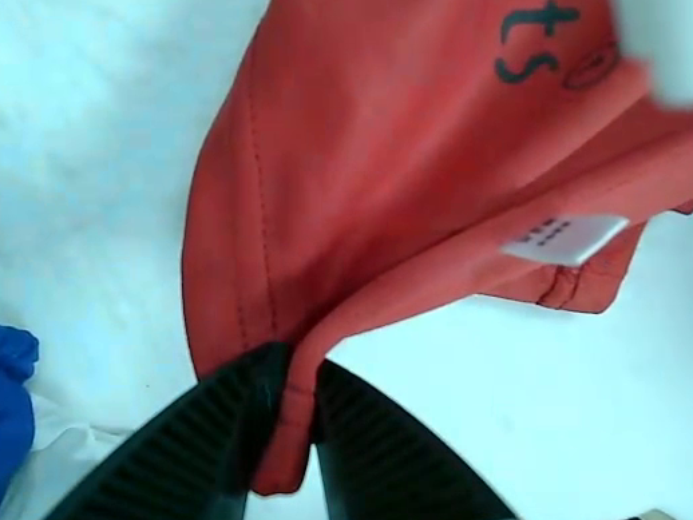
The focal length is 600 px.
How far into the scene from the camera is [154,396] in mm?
205

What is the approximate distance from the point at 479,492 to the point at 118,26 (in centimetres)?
14.8

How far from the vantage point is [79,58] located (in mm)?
167

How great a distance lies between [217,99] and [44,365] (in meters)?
0.108

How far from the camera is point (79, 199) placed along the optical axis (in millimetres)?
181

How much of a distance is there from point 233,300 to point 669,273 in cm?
13.6

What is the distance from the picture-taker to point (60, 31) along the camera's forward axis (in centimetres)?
16.5

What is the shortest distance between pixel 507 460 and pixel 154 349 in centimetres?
13.0

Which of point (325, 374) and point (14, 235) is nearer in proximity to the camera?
point (325, 374)

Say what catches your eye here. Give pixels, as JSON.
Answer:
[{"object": "red shirt", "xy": [363, 158]}, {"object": "white label", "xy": [563, 238]}]

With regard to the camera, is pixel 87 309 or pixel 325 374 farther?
pixel 87 309

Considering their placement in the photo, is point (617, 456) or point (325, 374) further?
point (617, 456)

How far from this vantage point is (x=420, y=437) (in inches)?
3.99

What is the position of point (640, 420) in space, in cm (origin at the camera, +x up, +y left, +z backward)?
(-5.5, -10.1, -21.1)

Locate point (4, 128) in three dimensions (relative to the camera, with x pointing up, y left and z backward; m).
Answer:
(0.038, 0.099, -0.173)

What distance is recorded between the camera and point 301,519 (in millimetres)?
225

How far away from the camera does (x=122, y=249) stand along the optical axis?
187 mm

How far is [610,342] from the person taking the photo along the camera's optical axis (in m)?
0.201
